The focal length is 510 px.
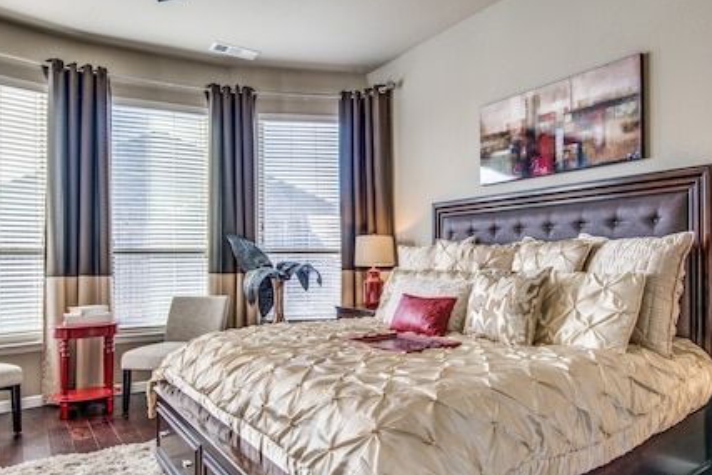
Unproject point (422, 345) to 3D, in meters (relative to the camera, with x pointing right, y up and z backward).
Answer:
(0.31, -0.51, -2.32)

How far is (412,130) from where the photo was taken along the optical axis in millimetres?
4856

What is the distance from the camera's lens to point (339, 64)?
5.20 meters

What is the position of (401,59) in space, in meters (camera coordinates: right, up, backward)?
(0.44, 1.69, -4.98)

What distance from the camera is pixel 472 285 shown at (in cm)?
278

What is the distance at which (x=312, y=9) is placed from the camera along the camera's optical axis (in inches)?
159

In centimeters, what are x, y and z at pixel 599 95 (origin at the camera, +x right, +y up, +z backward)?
(151, 87, -314)

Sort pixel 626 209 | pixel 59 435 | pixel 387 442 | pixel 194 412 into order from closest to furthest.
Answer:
pixel 387 442, pixel 194 412, pixel 626 209, pixel 59 435

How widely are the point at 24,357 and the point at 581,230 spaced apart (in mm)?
4425

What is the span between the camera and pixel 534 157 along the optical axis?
3.54 metres

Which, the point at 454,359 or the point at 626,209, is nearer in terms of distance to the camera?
the point at 454,359

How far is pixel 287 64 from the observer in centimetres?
516

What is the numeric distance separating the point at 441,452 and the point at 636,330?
150cm

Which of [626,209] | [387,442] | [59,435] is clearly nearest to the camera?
[387,442]

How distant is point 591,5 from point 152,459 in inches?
153

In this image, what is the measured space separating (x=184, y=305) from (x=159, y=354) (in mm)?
577

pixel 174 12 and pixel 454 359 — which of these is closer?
pixel 454 359

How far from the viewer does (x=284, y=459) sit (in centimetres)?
155

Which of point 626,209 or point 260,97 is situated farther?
point 260,97

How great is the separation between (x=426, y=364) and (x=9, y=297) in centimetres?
389

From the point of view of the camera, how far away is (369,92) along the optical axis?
5152 mm

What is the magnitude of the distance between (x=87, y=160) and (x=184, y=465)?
3.08 m

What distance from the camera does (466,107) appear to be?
4202 mm
